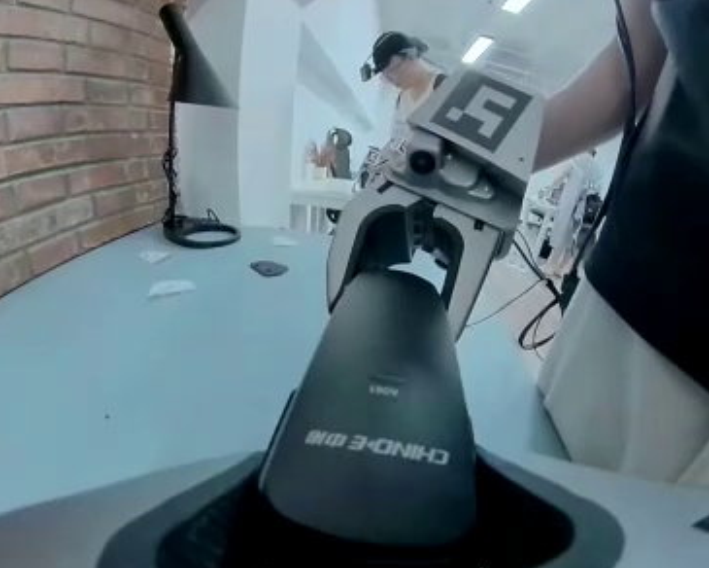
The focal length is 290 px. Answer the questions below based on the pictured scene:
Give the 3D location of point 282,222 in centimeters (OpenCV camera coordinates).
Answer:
(-26.7, -22.9, 106.6)

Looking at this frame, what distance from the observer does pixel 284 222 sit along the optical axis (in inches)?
42.78

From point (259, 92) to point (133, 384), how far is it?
2.651ft

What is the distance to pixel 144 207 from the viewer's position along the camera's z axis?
0.642m

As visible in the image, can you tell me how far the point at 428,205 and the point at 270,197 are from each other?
2.768 ft

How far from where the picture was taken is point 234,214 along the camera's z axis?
0.776m

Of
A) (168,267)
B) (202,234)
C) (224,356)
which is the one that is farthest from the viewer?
(202,234)

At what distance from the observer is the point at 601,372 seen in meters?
0.179

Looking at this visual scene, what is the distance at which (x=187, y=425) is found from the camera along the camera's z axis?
206mm

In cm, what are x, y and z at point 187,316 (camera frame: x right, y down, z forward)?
(-21.2, 3.9, 34.3)

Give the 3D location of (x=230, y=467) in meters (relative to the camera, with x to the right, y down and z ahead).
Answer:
(-0.042, 0.061, 0.084)

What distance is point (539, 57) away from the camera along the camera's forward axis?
366.8cm

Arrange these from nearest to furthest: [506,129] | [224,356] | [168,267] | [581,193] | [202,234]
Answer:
[506,129], [224,356], [168,267], [202,234], [581,193]

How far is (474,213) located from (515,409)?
0.209 metres

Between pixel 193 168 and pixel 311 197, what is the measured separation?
710mm

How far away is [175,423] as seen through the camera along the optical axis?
0.206m

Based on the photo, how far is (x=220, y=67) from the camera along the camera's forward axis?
62.1 cm

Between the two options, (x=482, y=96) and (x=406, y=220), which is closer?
(x=482, y=96)

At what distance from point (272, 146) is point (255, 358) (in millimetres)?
813

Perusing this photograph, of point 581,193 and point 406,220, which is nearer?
point 406,220

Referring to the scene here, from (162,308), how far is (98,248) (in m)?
0.352

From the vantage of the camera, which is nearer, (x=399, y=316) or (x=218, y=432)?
(x=399, y=316)

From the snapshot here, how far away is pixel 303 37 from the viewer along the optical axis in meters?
1.125
